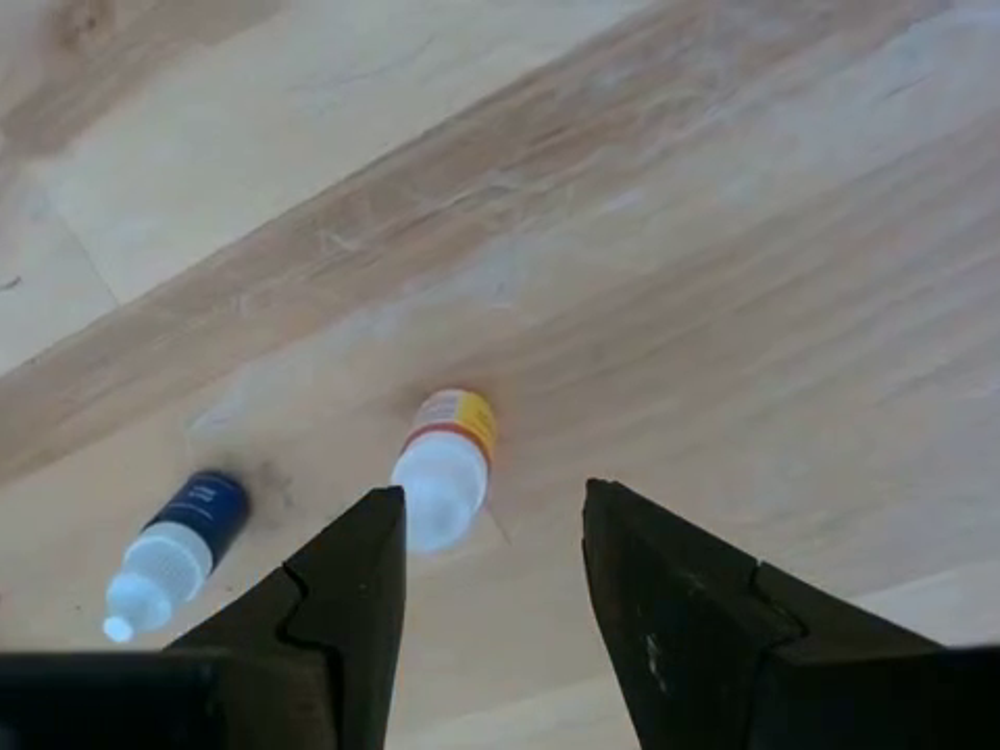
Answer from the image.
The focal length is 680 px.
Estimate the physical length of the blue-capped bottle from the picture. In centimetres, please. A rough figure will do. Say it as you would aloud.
Four centimetres.
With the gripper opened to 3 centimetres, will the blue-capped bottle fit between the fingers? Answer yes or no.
Yes.
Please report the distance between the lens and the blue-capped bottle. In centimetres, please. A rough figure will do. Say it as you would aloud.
Fourteen centimetres.
